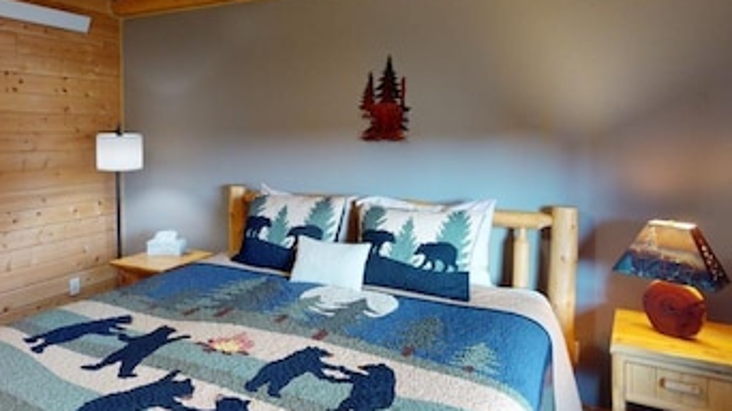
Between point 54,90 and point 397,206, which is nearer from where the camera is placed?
point 397,206

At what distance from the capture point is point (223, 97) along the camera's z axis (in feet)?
10.4

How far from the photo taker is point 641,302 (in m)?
2.37

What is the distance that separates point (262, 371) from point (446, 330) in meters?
0.69

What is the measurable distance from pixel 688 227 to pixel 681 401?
0.62 m

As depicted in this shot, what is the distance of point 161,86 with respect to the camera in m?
3.38

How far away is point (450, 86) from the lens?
2.59 m

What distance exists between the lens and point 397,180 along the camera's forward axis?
2779 millimetres

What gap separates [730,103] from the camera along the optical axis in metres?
2.14

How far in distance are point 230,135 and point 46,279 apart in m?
1.52

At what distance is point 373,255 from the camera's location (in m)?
2.35

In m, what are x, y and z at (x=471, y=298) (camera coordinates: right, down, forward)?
(0.45, 0.39, 2.25)

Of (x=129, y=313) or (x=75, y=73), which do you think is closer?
(x=129, y=313)

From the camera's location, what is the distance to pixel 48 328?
177 cm

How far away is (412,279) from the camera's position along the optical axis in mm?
2273

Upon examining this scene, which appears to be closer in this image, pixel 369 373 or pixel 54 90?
pixel 369 373

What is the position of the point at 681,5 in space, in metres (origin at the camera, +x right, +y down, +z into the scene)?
(1.36, -0.88, 2.15)

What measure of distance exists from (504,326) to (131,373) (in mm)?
1266

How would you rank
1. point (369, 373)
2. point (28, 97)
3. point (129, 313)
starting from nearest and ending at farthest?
point (369, 373) < point (129, 313) < point (28, 97)

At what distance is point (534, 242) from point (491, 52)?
0.97 metres

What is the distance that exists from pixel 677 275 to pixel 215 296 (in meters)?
1.81

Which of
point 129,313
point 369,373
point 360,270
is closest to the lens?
point 369,373

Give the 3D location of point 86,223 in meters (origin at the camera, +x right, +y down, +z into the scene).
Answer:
(-1.99, 0.11, 3.43)
